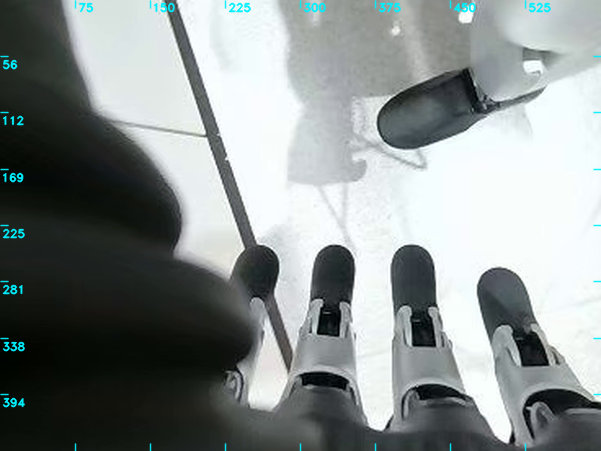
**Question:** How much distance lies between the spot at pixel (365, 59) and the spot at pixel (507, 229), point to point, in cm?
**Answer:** 23.0

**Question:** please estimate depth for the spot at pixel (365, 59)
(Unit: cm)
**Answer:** 51.5

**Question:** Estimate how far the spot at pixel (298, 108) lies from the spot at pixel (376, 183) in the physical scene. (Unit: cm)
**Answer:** 11.7

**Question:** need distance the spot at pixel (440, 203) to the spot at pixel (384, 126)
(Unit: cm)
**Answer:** 9.9

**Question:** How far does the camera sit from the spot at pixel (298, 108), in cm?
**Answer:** 53.1

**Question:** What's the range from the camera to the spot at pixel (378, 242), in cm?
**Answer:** 51.9

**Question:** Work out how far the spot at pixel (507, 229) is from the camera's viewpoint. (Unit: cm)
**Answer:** 48.9

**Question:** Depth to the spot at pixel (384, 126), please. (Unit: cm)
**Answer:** 49.6

